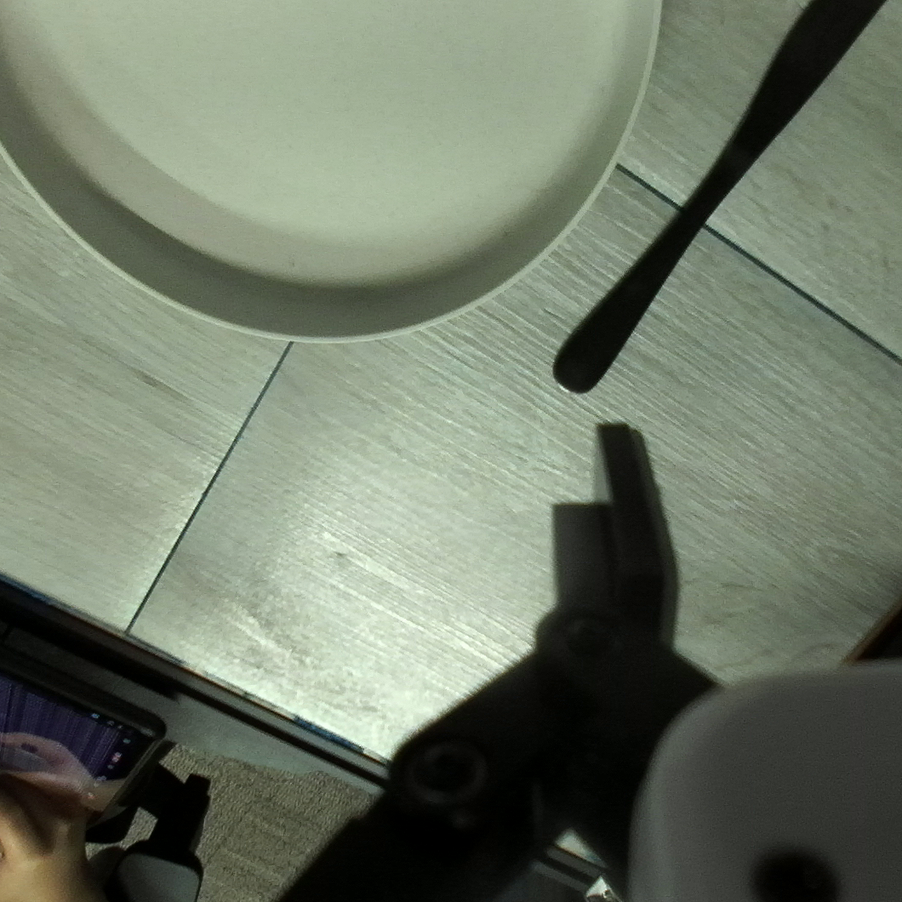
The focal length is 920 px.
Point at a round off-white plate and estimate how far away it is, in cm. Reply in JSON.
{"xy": [317, 161], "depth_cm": 36.2}
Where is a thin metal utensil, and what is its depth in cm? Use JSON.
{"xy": [800, 59], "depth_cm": 35.2}
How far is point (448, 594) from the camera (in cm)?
44.3
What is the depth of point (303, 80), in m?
0.351
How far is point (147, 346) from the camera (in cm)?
39.3
